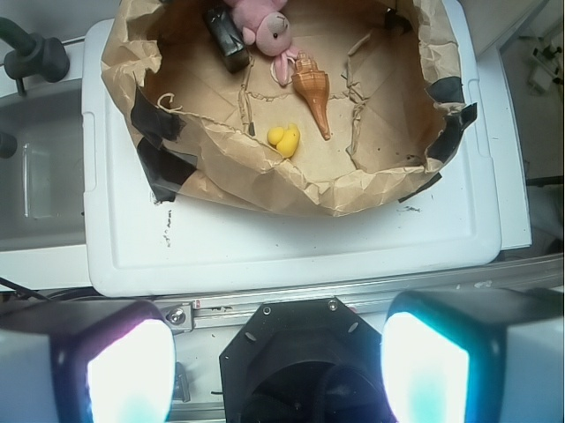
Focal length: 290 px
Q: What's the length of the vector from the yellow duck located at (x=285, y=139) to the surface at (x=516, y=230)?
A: 25.3 centimeters
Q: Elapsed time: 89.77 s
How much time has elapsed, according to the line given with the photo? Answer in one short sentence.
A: The elapsed time is 89.77 s.
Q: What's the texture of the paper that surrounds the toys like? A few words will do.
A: Crumpled and creased
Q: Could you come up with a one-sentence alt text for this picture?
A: A robot gripper's view of small objects, including a pink plush toy and a spiral shell, inside a crumpled brown paper enclosure on a white surface.
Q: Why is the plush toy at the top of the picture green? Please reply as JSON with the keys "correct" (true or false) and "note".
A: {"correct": false, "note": "The plush toy at the top is pink, not green."}
